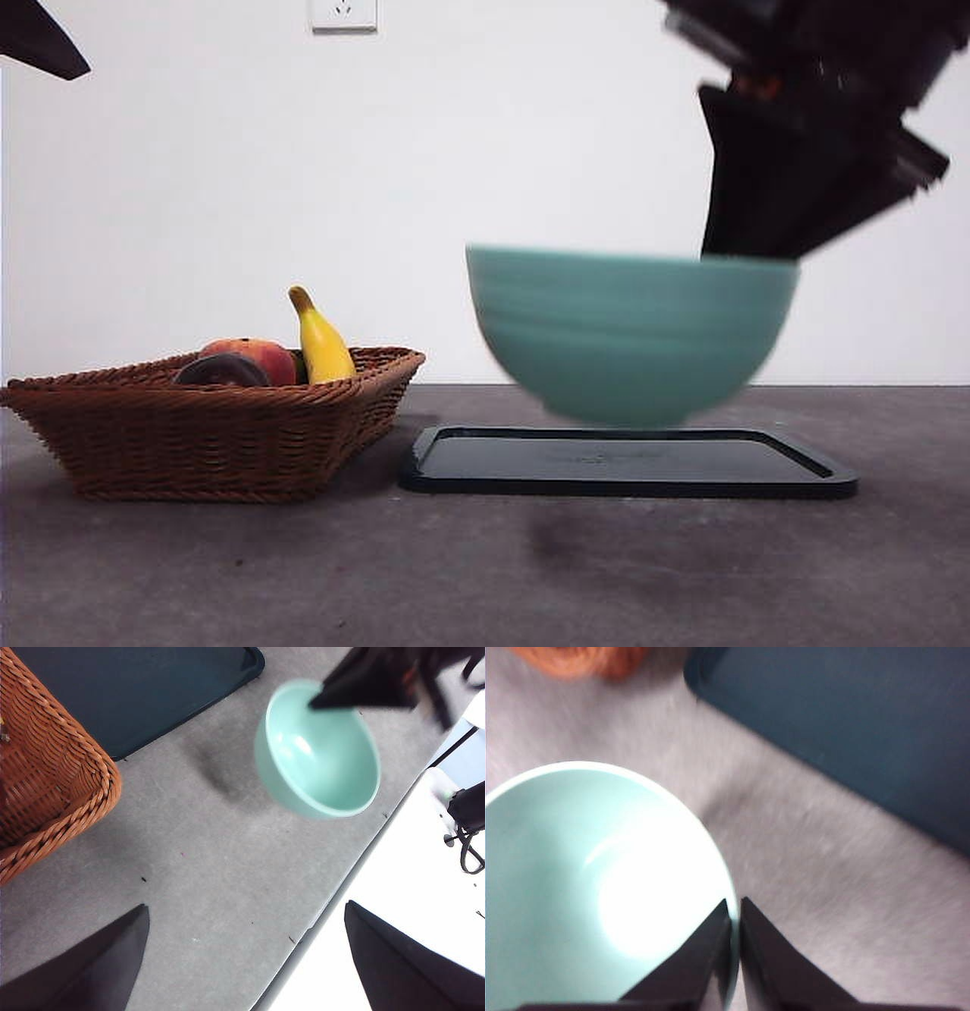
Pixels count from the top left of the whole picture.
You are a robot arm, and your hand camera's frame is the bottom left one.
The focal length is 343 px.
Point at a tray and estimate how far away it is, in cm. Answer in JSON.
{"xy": [137, 686], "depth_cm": 37.4}
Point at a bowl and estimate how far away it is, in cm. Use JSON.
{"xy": [318, 749], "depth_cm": 36.3}
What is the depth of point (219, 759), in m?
0.39
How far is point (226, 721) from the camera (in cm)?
40.7
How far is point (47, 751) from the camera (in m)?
0.29
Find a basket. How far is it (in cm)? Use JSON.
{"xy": [46, 776], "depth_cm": 30.1}
